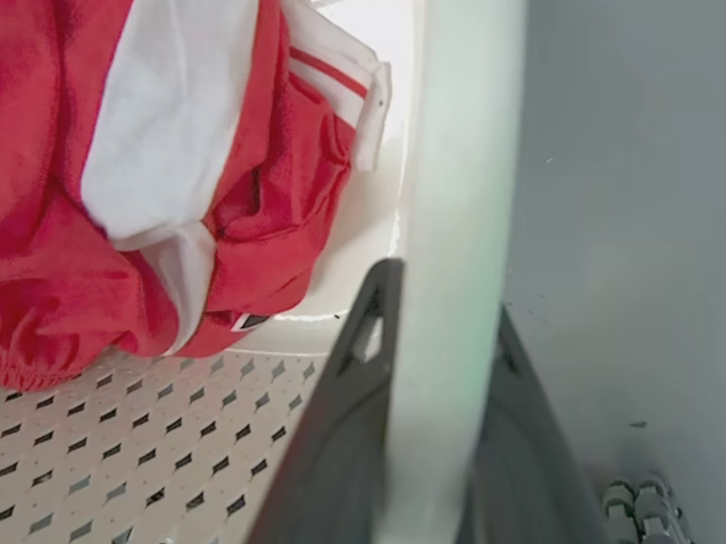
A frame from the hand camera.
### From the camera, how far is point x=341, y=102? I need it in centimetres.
Roughly 25.9 centimetres.

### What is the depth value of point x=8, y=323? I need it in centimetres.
Roughly 23.5 centimetres.

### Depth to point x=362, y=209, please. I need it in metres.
Roughly 0.273 metres.

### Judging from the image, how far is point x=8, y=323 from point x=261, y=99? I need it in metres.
Roughly 0.116 metres.

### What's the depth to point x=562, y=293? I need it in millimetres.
Roughly 493 millimetres.

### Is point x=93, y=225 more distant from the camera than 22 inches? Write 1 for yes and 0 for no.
0

